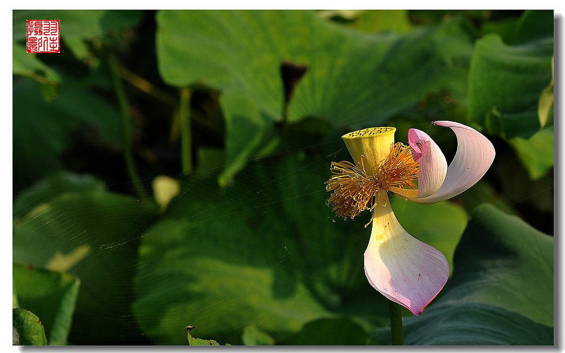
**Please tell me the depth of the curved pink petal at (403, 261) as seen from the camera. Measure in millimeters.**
It's roughly 550 mm from the lens.

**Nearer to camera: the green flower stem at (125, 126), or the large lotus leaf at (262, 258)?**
I'd say the large lotus leaf.

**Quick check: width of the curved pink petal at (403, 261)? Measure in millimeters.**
That'd be about 55 mm.

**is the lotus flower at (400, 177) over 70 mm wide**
yes

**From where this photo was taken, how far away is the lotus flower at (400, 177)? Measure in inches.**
It's about 22.1 in away.

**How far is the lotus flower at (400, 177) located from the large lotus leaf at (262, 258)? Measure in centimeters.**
Around 29.9 cm.

